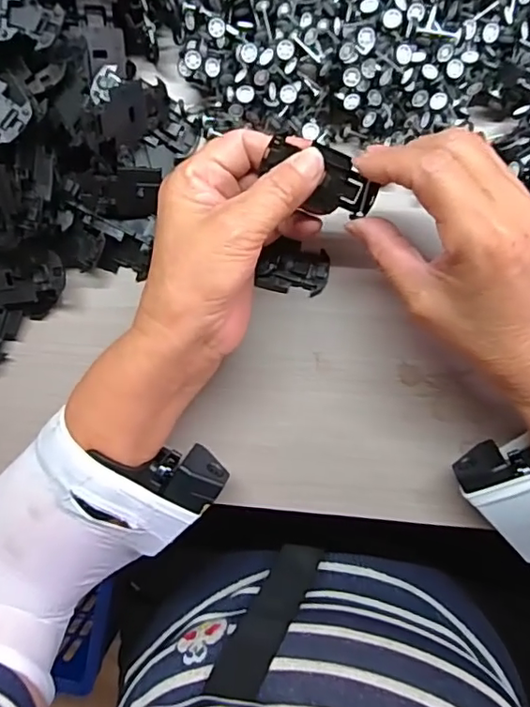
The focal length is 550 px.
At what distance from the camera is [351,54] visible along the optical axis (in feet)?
0.978

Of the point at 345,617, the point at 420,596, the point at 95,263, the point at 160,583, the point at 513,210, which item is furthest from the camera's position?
the point at 160,583

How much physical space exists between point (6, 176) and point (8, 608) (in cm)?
24.5

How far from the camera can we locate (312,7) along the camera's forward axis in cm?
31.2

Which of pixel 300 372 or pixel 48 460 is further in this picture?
pixel 300 372

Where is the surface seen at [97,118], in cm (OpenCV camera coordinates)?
(-8.7, -12.2, 28.5)

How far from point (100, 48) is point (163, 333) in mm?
177

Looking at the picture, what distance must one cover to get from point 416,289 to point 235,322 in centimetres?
9.5

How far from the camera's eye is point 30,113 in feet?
0.948

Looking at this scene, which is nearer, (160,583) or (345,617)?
(345,617)

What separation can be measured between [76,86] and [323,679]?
0.383 metres

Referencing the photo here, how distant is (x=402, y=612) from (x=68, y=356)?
0.310 meters

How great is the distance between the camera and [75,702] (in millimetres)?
714

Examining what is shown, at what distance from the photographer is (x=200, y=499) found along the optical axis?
324 mm

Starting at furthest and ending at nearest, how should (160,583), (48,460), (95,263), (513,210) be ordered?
(160,583), (95,263), (48,460), (513,210)

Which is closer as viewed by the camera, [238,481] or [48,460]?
[48,460]

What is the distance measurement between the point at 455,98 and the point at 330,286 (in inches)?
5.06

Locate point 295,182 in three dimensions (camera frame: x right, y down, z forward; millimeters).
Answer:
(15, -84, 271)

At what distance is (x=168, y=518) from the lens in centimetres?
32.2

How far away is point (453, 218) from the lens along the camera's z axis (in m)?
0.236

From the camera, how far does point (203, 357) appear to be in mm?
289

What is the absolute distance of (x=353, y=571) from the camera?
1.433ft

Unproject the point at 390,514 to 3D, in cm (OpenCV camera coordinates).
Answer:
(8.2, 10.5, 35.7)
